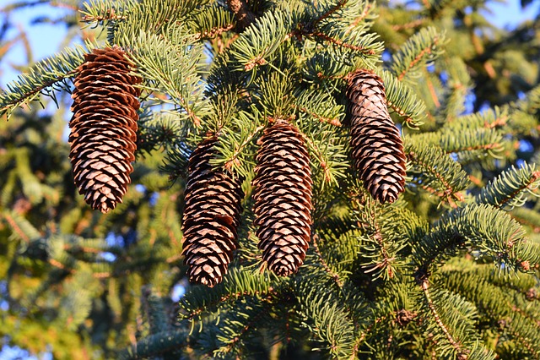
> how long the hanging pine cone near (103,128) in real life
12.3 cm.
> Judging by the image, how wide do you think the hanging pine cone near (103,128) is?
5.0 cm.
